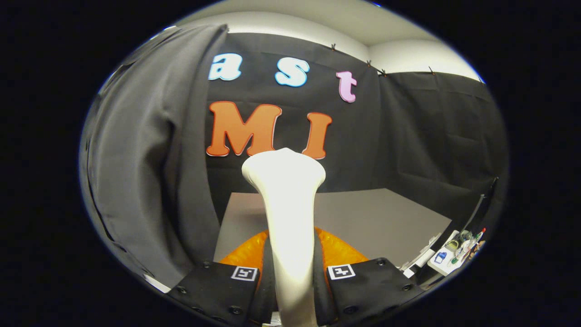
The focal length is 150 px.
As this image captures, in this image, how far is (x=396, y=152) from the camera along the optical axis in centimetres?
92.0

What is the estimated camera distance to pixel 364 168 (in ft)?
3.322

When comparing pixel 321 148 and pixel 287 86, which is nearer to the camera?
pixel 287 86

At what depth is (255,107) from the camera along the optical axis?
68.9 centimetres

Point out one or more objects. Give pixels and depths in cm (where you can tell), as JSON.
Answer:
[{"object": "white garment steamer", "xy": [286, 205], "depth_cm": 11.8}, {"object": "dark cable", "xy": [476, 209]}, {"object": "grey table", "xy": [377, 218], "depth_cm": 29.7}, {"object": "dark grey garment", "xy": [150, 172]}]

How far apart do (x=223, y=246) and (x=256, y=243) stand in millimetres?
127

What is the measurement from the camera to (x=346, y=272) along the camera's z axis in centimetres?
6.0

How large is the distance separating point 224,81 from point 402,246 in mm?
995

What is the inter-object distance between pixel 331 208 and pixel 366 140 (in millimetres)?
826

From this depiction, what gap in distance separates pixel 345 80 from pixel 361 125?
38.4 centimetres

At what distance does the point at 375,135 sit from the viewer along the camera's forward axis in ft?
3.216

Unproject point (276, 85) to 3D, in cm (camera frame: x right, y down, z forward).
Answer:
(-10.0, -52.8, 68.6)

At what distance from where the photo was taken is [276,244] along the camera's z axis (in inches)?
4.00

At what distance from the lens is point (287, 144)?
79.6 centimetres

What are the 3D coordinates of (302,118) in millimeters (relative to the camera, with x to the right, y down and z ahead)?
(45, -326, 782)

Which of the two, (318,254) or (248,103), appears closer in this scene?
(318,254)

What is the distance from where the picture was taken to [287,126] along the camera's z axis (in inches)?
30.28

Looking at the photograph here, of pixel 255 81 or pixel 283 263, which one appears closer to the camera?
pixel 283 263
